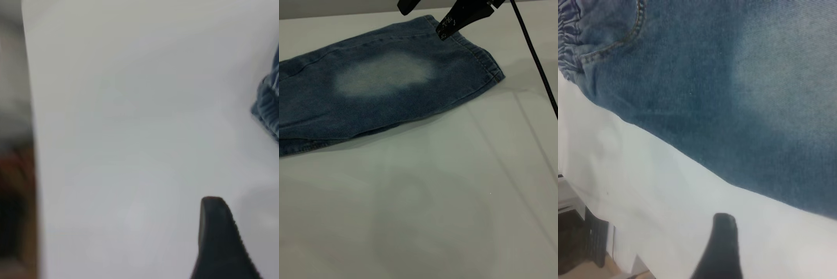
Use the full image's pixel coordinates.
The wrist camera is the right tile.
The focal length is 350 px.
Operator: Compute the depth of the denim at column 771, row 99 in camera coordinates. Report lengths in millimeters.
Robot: 256 mm
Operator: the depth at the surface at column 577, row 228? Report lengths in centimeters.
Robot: 123.9 cm
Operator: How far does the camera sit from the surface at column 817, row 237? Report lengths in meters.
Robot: 0.263 m
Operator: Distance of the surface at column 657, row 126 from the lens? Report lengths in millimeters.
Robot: 343 mm
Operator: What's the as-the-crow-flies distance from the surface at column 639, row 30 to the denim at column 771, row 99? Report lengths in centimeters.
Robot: 16.3 cm
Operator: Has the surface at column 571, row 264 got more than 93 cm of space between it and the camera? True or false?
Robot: true
